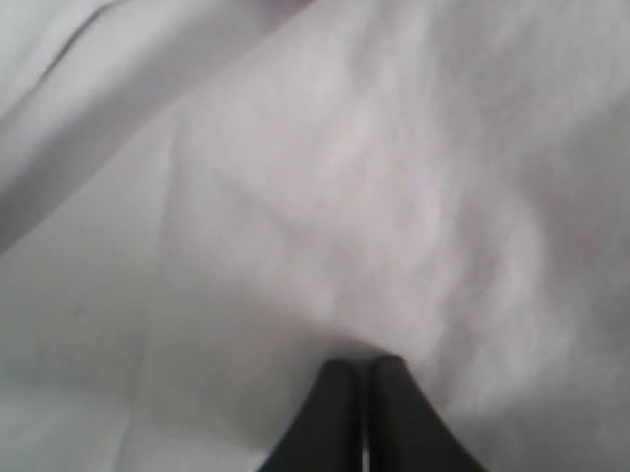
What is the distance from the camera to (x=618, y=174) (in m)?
0.109

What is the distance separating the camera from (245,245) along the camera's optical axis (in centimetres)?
12.1

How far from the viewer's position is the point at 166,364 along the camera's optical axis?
126 mm

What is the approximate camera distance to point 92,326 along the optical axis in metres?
0.128

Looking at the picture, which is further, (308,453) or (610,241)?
(610,241)

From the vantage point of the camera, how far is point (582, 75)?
108 mm

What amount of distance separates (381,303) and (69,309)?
0.057m

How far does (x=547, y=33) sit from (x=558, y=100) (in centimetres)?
1.1

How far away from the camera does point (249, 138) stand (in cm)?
11.9

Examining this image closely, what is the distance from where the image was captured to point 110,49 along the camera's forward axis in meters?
0.122

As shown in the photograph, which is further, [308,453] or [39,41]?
[39,41]

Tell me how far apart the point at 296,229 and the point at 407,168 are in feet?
0.073

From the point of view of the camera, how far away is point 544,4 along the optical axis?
0.354 ft

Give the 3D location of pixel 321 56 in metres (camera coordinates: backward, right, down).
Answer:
(-0.115, 0.001, -0.031)

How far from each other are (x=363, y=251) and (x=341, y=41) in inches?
1.42

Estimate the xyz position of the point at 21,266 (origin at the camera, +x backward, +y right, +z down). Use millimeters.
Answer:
(-129, -53, 5)

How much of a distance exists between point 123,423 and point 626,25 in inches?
4.40

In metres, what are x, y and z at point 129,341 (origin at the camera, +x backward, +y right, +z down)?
(-0.127, -0.034, 0.019)

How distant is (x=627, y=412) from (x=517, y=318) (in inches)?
0.98

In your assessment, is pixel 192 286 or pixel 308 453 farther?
pixel 192 286

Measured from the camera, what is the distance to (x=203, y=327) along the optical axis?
124 millimetres
